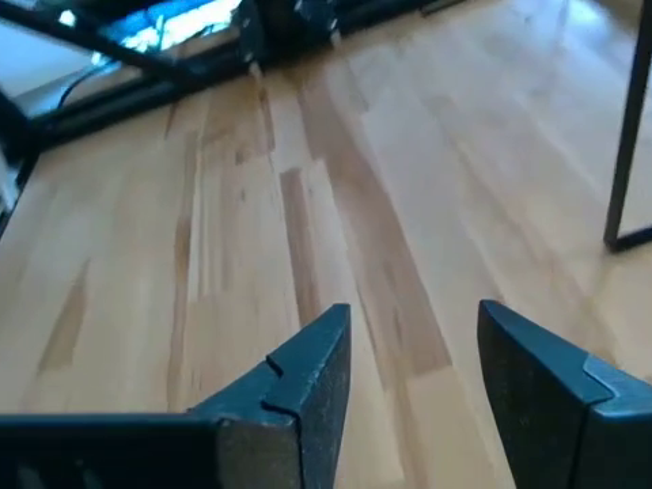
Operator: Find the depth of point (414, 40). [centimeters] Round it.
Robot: about 50 cm
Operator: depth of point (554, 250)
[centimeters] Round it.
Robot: about 27 cm
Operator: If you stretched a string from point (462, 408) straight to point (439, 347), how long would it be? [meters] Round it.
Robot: about 0.04 m
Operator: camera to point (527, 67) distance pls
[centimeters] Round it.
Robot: about 40 cm
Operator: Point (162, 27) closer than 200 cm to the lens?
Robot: yes
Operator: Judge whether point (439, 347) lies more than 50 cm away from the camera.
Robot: no
